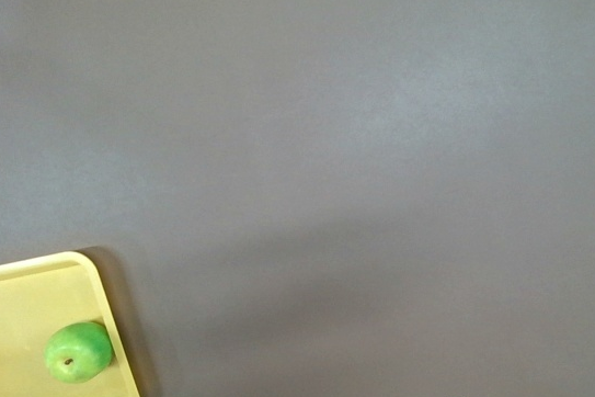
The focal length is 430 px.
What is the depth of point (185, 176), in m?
0.572
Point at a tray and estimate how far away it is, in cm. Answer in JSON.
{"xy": [54, 291], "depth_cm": 61.3}
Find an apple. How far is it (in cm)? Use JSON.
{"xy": [78, 351], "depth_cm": 56.7}
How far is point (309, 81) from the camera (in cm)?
53.8
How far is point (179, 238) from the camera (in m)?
0.591
